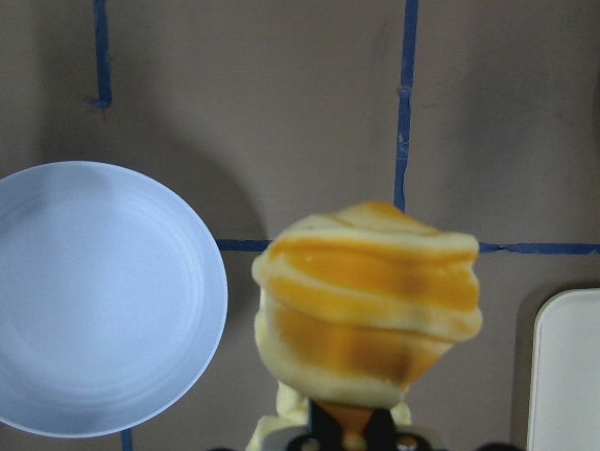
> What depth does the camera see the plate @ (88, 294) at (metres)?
Maybe 0.430 m.
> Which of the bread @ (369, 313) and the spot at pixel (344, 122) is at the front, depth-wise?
The bread @ (369, 313), I think.
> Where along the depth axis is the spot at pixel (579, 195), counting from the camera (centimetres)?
Roughly 41.4 cm from the viewpoint.
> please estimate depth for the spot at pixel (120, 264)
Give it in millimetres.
Its depth is about 423 mm.
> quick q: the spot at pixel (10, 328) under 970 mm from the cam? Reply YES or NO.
YES
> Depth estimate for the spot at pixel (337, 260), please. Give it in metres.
Looks like 0.138 m.
